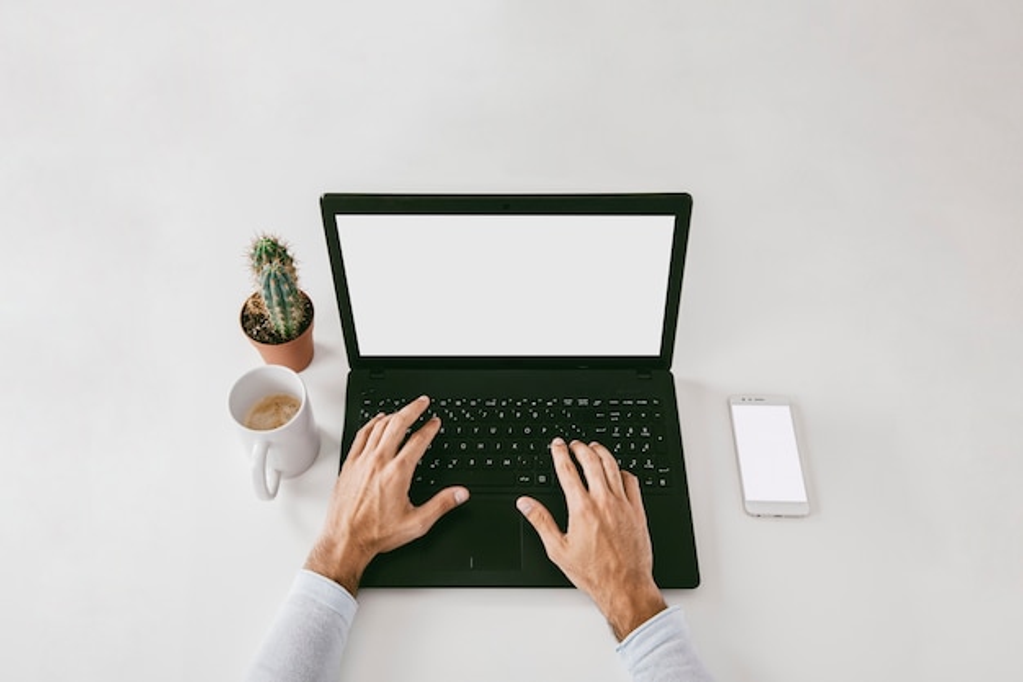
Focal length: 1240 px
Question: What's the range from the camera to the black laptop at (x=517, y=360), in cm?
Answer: 135.3 centimetres

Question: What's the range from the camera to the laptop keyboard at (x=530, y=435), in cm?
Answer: 133.1 centimetres

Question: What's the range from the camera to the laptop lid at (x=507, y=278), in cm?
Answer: 130.4 centimetres

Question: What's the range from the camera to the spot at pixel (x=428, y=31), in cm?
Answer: 167.6 centimetres

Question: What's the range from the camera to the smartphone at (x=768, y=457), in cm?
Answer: 134.1 centimetres

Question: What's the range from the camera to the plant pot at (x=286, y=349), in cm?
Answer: 135.8 centimetres

